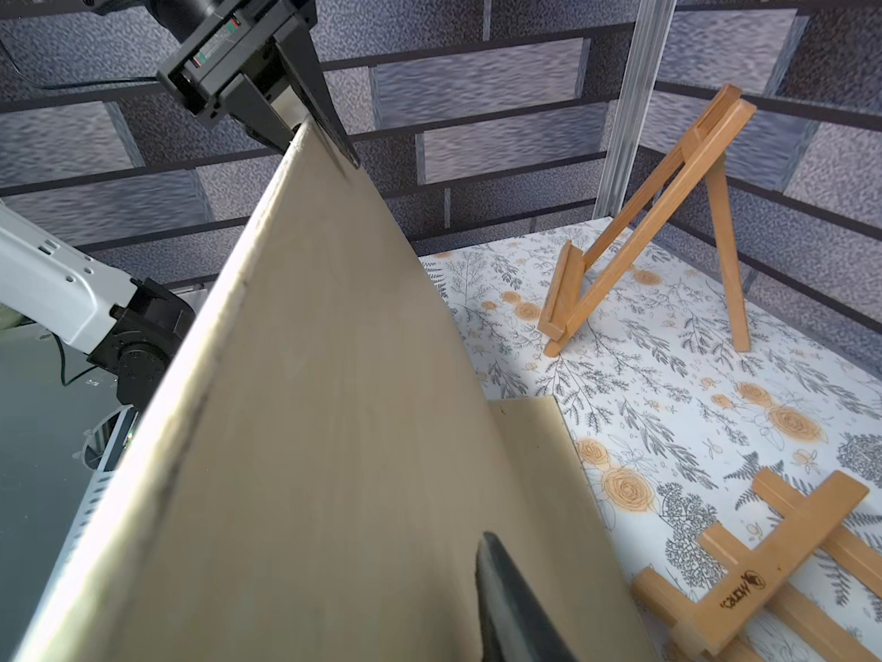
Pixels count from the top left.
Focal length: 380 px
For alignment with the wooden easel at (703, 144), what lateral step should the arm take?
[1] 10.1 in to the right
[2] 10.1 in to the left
[1]
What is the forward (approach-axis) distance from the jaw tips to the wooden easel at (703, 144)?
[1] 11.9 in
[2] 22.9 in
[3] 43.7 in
[1]
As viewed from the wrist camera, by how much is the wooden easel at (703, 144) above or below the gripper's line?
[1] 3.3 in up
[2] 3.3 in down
[1]
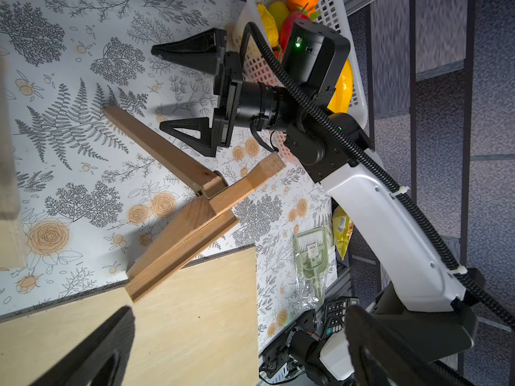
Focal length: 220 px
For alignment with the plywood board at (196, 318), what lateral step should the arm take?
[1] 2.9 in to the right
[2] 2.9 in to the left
[2]
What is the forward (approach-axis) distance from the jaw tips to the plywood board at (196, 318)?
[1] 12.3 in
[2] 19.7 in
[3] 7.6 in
[3]
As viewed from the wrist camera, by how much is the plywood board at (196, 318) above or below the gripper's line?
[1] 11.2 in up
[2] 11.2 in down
[2]
